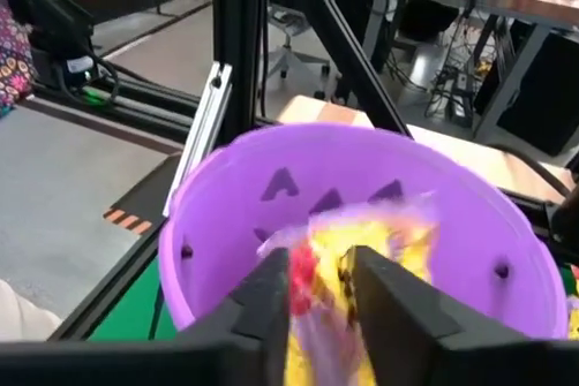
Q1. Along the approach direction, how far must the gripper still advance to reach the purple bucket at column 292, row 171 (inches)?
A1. 5.5

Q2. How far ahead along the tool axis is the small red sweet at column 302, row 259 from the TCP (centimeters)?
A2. 1.0

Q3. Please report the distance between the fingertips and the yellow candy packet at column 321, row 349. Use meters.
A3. 0.025

